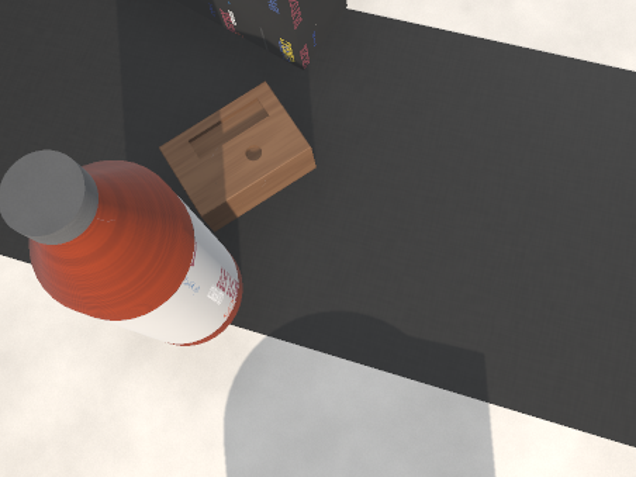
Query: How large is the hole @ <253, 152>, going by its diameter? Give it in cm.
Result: 0.9 centimetres
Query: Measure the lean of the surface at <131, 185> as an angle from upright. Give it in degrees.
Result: 25 degrees
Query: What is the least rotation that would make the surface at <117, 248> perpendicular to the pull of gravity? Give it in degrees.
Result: 65 degrees
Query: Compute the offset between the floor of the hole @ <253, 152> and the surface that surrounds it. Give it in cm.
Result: 0.3 centimetres
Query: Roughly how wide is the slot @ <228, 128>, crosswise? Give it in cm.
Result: 1.4 centimetres
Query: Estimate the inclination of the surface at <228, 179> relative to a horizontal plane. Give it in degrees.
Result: 0 degrees
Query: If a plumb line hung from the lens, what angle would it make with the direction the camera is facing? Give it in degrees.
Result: 13 degrees
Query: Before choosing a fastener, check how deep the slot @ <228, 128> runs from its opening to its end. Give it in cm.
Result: 0.4 centimetres
